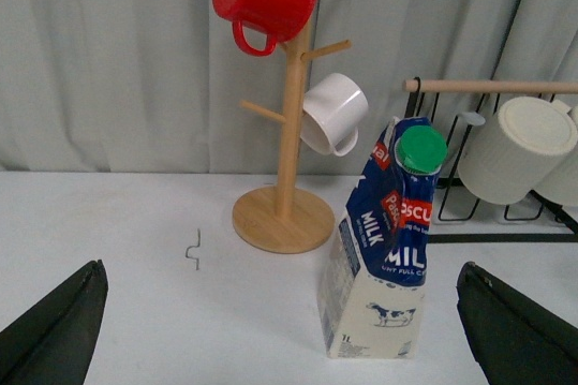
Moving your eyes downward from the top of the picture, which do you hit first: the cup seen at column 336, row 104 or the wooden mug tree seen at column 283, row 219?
the cup
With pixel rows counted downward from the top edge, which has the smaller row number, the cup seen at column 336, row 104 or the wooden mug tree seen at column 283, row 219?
the cup
